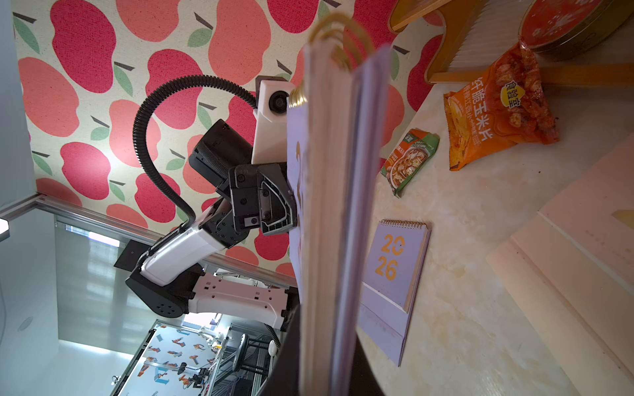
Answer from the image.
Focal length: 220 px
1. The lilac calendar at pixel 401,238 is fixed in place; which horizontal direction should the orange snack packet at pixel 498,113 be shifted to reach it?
Left
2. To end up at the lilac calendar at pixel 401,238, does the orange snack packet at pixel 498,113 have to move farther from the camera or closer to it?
Farther
